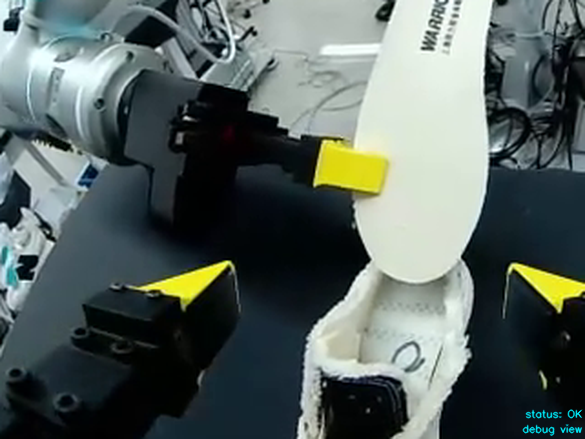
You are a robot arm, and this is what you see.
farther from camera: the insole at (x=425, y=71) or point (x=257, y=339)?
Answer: Point (x=257, y=339)
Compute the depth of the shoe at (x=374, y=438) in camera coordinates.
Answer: 0.179 m
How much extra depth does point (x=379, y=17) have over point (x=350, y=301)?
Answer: 1.700 m
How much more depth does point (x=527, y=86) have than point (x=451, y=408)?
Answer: 0.752 m
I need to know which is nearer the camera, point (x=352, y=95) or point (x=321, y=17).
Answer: Point (x=352, y=95)
